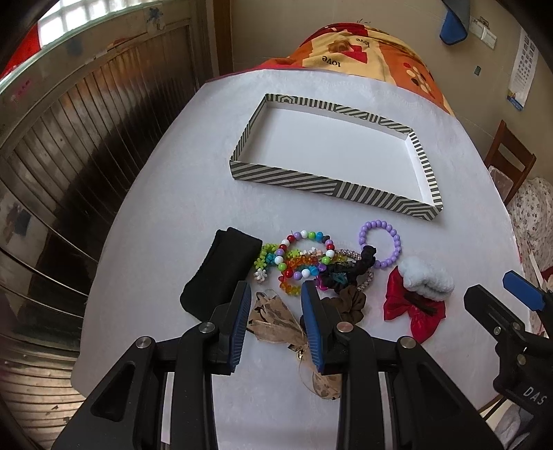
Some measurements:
Can you tell how far point 366,230 is from the camera (centimeters)? Reply in plain English.
Answer:
From the look of it, point 366,230 is 26.5 centimeters from the camera.
Point 264,308 or point 450,197: which one is farther away from the camera? Reply in plain English.
Answer:
From the camera's viewpoint, the farther of point 264,308 and point 450,197 is point 450,197.
Estimate the distance from the camera to point 356,235. [centimeters] Reply in plain English.
Answer:
Measured from the camera, point 356,235 is 26.6 centimeters away.
Which sits further from the lens, point 310,89 or point 165,263? Reply in plain English.
Answer:
Between point 165,263 and point 310,89, the object deeper in the scene is point 310,89.
Compute the depth of point 124,306 in camera coordinates. [centimeters] Reply in plain English.
Answer:
Looking through the camera, point 124,306 is about 20.5 centimeters away.
